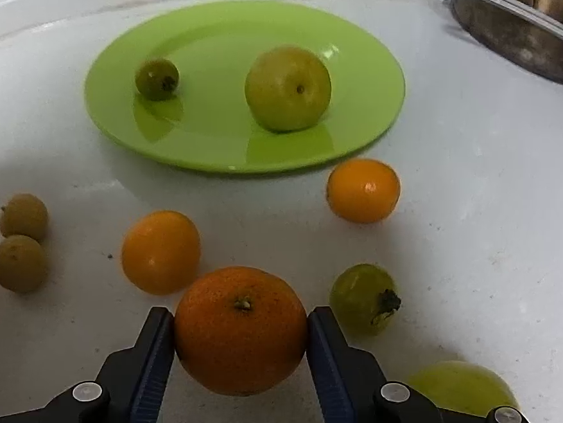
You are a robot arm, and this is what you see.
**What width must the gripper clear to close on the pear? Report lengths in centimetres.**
4.7

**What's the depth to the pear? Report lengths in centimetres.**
19.8

